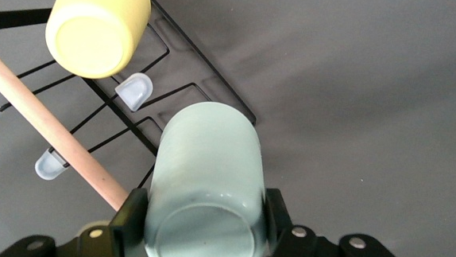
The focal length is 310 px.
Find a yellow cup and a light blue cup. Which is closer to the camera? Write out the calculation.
Yellow cup: at (96, 24), depth ≈ 20.0 cm
Light blue cup: at (204, 220), depth ≈ 12.2 cm
Compare the depths: 12.2 < 20.0
Answer: light blue cup
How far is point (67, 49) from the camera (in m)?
0.21
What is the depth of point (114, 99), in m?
0.38
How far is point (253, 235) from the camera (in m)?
0.13
